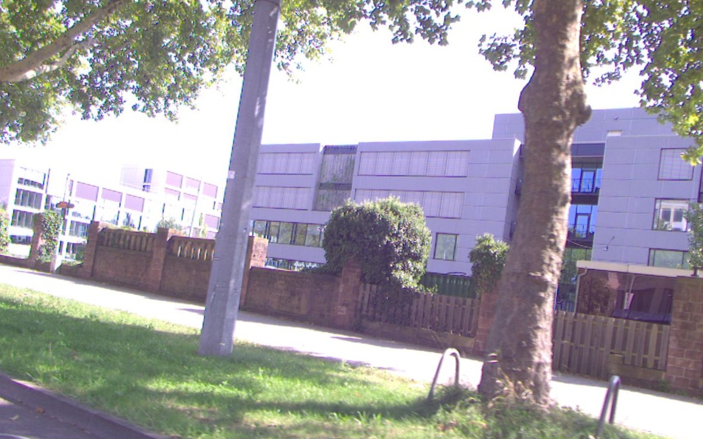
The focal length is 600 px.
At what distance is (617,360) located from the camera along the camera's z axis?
13.4 metres

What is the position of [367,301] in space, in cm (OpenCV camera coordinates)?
(52, 238, 1790)

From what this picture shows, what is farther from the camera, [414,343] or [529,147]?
[414,343]

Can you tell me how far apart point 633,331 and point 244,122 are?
983 cm

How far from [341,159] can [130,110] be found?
42.8 metres

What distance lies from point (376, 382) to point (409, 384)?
0.77 m

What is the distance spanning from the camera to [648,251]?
44639 mm

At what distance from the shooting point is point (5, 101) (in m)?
23.5

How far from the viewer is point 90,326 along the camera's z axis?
10786mm

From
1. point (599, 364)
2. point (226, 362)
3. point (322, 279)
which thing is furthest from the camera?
point (322, 279)

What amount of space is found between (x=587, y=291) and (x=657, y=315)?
179cm

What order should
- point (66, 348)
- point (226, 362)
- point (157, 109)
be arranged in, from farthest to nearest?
point (157, 109) > point (226, 362) > point (66, 348)

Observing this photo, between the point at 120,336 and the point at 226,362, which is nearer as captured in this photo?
the point at 226,362

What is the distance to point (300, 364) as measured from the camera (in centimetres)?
970

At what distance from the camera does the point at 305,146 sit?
221 feet

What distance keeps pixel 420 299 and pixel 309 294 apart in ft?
13.5

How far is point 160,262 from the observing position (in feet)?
78.2

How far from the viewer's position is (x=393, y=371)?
10741mm

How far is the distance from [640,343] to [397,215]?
7.77 meters

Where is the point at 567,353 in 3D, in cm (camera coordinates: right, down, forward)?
(530, 313, 1419)

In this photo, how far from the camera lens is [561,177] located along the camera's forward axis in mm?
6529

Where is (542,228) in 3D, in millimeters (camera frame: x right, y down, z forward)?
(2091, 87, 6463)
